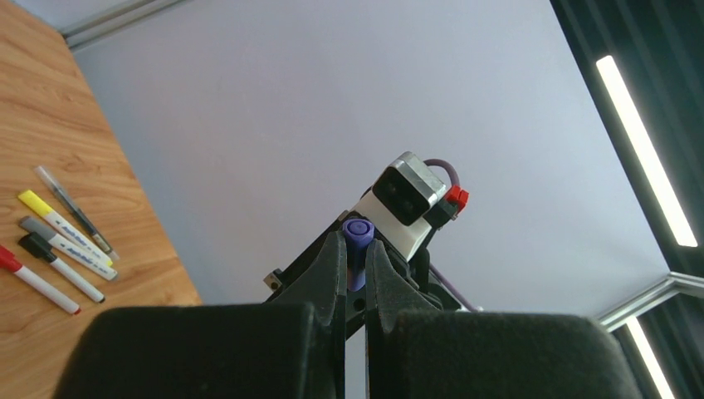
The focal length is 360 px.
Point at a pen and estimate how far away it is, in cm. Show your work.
Position in the image: (27, 197)
Edge pixels: (22, 192), (109, 265)
Span in pixels = √((109 − 22)² + (265 − 192)²) = 114 px
Real span ≈ 12.0 cm
Depth = focal length × real span / span in pixels = 360 × 12.0 / 114 = 37.9 cm
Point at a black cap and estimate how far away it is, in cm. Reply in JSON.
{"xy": [32, 243], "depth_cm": 34.8}
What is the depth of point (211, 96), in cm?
71.7
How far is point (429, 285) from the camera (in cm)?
36.0
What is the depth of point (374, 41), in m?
0.748
